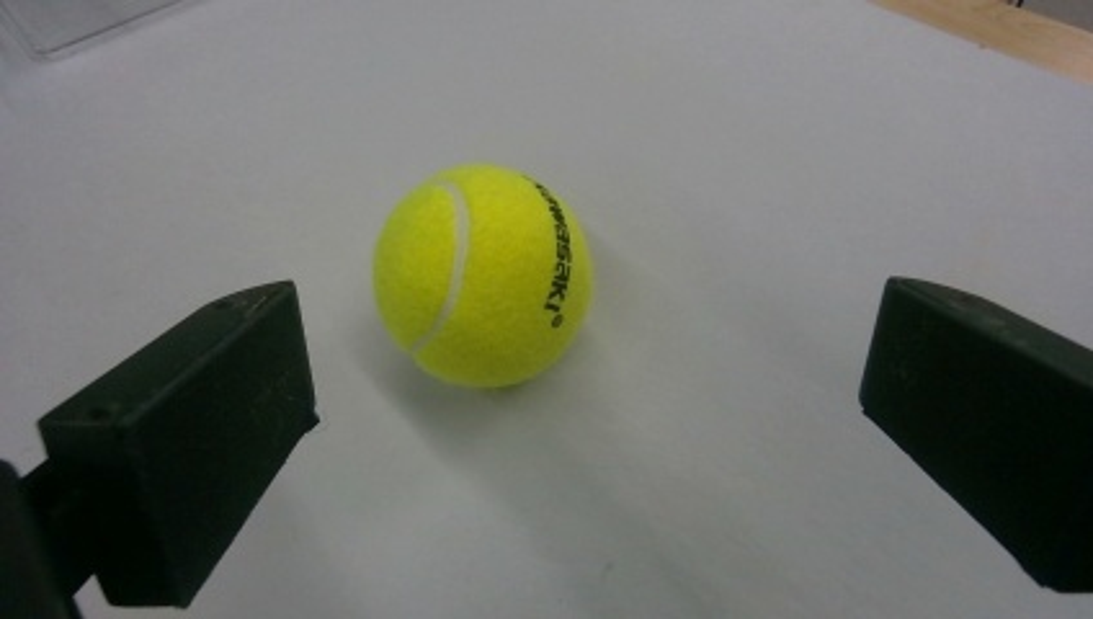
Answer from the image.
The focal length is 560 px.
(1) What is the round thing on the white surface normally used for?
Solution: It is a tennis ball, normally hit back and forth with rackets in a game of tennis.
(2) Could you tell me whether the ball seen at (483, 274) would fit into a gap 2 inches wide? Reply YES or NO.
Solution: NO
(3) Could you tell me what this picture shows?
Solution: A bright yellow tennis ball with black lettering rests on a white surface, with two dark gripper fingers reaching in from either side.
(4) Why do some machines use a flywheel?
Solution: A flywheel stores rotational energy, which helps keep a machine's speed steady.
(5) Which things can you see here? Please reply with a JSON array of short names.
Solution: ["yellow tennis ball", "left dark gripper finger", "right dark gripper finger", "white surface", "clear plastic object at the top left corner", "light wooden strip at the top right corner"]
